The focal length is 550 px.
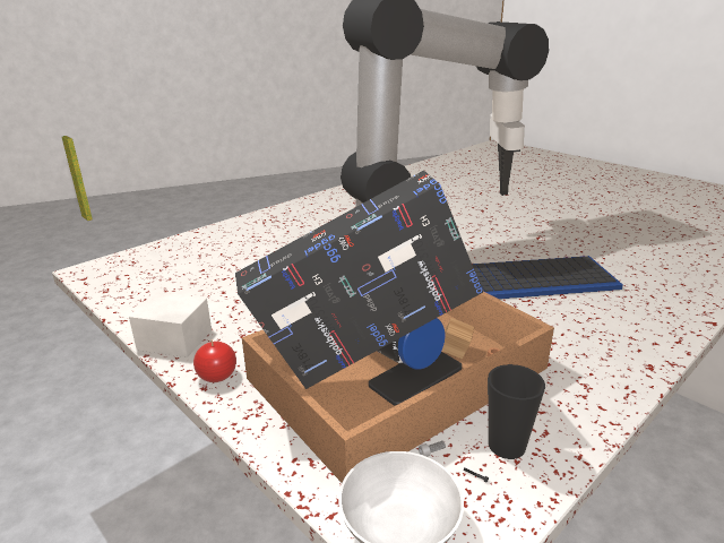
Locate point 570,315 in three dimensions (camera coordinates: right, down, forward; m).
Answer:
(0.374, 0.078, 0.991)

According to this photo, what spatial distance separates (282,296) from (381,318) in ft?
0.463

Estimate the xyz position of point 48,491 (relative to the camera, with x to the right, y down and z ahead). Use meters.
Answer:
(-0.902, 0.632, 1.587)

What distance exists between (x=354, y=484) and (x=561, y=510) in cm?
23.4

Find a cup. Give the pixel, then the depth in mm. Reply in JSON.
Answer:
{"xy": [513, 412], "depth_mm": 646}

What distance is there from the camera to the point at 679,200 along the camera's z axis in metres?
1.515

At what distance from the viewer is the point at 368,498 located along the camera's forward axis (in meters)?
0.624

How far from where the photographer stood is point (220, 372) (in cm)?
80.2

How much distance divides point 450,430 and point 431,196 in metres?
0.311

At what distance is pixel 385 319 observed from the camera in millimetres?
747

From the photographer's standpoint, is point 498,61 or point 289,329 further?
point 498,61

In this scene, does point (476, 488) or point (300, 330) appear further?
point (300, 330)

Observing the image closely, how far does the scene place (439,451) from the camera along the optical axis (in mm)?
701

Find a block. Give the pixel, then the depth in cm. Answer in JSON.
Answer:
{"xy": [457, 337], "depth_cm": 85.1}

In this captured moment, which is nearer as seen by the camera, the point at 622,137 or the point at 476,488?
the point at 476,488

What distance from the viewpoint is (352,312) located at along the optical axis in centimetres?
72.8

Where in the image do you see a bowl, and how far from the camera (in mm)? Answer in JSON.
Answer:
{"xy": [401, 500], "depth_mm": 629}

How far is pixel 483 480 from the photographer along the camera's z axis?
65.5cm

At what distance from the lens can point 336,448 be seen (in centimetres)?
64.1

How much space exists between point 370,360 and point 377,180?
0.342 metres

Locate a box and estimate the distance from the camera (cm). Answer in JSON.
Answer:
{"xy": [171, 324], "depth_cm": 86.1}
